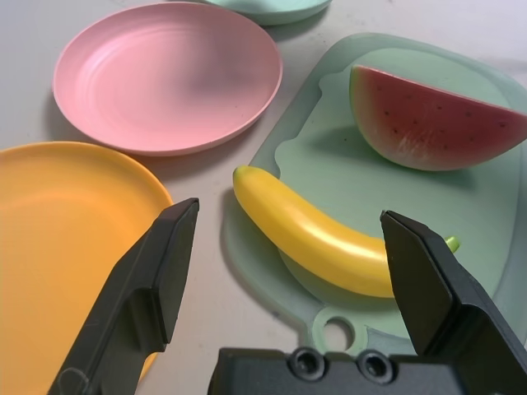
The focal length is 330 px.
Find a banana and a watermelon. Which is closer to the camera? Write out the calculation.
Banana: pixel (344, 257), depth ≈ 19.2 cm
Watermelon: pixel (422, 127), depth ≈ 23.3 cm
Compare the depths: 19.2 < 23.3
Closer to the camera: banana
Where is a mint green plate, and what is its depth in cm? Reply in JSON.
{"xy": [328, 164], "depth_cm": 26.8}
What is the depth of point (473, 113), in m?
0.216
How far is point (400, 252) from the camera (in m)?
0.108
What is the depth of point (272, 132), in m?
0.286
